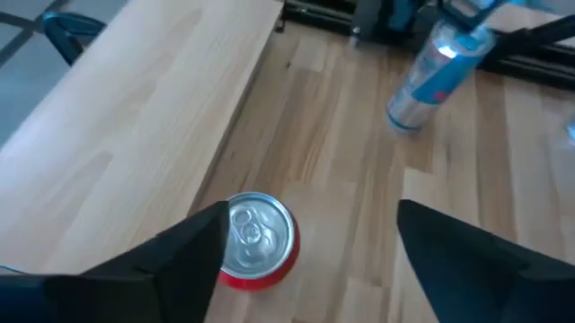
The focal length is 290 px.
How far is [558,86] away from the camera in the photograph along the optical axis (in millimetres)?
434

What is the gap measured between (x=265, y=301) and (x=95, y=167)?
0.693 feet

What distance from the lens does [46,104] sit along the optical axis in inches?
12.29

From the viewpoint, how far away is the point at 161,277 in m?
0.061

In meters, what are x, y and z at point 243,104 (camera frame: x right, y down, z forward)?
(-0.060, -0.079, 0.385)

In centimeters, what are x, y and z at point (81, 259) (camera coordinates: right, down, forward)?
(-17.7, 8.2, 24.5)

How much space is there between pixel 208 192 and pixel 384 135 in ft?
0.758

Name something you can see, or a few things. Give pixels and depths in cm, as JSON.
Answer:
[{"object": "red can", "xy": [253, 241], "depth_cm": 18.0}]

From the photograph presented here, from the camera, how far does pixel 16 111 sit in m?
1.269

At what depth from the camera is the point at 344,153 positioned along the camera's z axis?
1.184 ft

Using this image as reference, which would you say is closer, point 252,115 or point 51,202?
point 51,202

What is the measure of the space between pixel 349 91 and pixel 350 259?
0.750ft

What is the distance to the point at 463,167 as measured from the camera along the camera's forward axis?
1.188ft

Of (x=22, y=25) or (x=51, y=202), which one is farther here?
(x=22, y=25)

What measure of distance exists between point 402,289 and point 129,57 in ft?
1.329

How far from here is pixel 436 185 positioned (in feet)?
1.144

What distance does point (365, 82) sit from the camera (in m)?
0.416

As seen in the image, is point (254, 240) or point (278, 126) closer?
point (254, 240)
